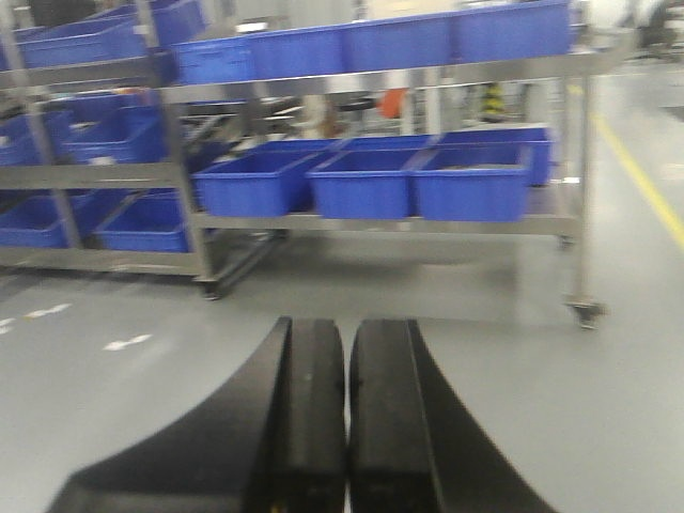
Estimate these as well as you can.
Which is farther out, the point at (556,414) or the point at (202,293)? the point at (202,293)
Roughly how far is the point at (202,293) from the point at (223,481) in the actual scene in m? roughly 2.32 m
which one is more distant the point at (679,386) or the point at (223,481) the point at (679,386)
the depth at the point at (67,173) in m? roughly 2.26 m
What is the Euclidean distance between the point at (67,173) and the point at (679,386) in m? roughly 2.32 m
